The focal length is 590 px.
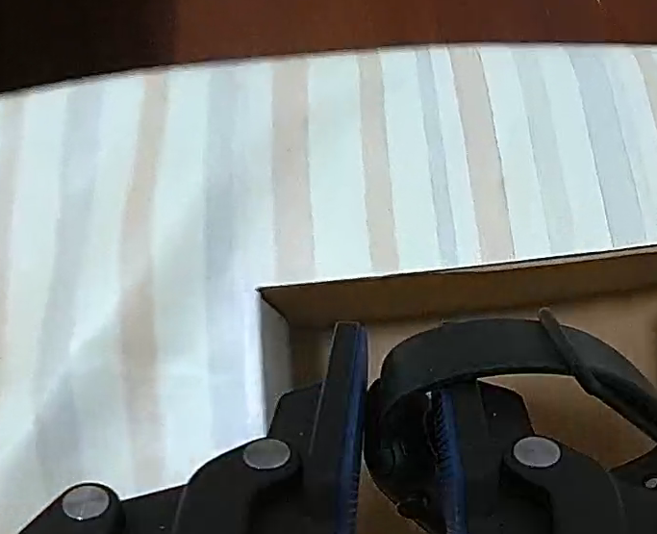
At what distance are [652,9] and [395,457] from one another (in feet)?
3.08

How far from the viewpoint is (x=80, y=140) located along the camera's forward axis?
258 millimetres

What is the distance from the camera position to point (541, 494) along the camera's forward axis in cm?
7.4

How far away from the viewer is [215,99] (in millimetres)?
256

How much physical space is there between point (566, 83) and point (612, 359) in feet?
0.62

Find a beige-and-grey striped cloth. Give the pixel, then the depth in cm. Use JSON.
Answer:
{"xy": [54, 225], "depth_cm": 24.8}

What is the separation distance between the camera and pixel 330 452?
8.8 centimetres

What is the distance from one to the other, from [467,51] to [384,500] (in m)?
0.20

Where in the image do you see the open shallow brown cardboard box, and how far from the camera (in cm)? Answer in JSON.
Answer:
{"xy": [314, 302], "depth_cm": 19.3}

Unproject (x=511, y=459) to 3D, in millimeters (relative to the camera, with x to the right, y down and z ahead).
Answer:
(26, 28, 79)

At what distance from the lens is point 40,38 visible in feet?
2.62

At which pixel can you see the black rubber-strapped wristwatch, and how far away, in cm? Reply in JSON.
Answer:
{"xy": [487, 350], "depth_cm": 10.4}

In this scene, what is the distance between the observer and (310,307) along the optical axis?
197 mm

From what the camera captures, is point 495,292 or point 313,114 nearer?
point 495,292

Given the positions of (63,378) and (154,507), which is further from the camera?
(63,378)

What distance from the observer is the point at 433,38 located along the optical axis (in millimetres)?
770

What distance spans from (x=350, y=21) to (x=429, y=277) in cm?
69.6

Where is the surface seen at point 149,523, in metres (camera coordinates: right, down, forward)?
(-0.026, 0.038, 0.078)

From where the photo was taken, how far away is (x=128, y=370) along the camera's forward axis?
22.8 cm

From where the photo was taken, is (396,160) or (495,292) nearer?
(495,292)
